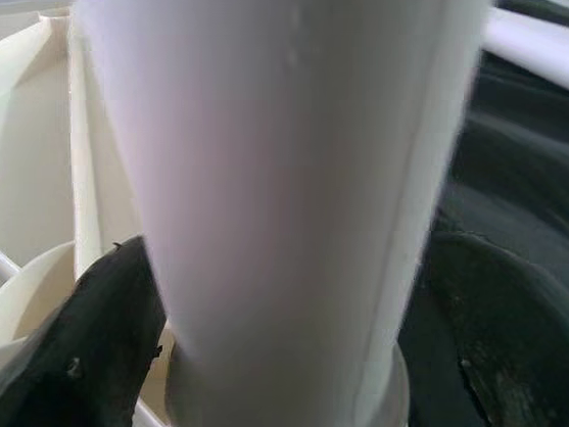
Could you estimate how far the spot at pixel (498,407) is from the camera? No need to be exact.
7cm
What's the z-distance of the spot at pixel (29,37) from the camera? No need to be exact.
37cm
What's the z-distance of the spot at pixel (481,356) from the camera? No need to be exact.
7cm
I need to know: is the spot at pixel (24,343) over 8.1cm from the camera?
no
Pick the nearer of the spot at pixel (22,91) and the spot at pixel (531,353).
the spot at pixel (531,353)
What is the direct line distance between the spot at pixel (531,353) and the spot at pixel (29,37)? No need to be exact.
45cm
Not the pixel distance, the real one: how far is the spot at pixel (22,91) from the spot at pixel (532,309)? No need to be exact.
36cm
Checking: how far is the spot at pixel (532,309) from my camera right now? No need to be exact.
7cm
